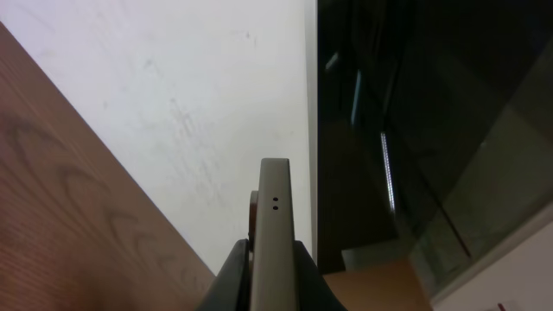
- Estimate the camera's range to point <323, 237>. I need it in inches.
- 39.8 inches
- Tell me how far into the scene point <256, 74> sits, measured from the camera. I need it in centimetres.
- 42.4 centimetres
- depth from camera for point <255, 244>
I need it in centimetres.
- 8.2 centimetres
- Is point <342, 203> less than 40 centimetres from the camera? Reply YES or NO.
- NO
